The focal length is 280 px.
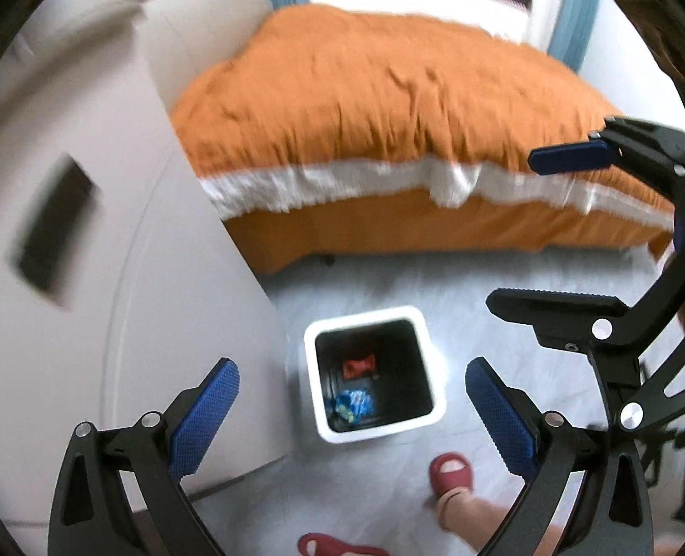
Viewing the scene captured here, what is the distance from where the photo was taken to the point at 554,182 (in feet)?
1.560

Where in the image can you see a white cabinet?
(76,255)

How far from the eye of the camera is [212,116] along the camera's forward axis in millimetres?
442

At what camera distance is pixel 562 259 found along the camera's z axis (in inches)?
33.67

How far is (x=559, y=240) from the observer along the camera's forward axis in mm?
674

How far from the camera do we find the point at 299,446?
635 mm

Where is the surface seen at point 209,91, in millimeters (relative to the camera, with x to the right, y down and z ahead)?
(-305, -429, 482)

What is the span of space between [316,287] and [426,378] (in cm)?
48.9

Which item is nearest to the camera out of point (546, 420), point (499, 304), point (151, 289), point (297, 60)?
point (546, 420)

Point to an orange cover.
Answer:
(394,119)

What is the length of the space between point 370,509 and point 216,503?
0.439m

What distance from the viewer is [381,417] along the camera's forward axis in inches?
24.67

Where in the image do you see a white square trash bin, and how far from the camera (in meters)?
(433, 382), 0.427 meters

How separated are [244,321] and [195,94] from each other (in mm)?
517

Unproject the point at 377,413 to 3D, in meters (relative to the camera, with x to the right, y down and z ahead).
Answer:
(0.087, 0.335, 0.632)

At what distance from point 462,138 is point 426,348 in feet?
1.271

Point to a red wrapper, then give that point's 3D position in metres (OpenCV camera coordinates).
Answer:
(359,367), at (0.042, 0.225, 0.679)

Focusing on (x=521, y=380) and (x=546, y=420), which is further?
(x=521, y=380)

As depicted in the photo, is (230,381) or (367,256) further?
(367,256)

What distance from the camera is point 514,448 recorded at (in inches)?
2.43

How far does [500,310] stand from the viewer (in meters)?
0.094

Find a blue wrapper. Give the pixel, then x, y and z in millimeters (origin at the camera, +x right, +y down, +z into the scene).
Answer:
(353, 403), at (27, 307, 636)
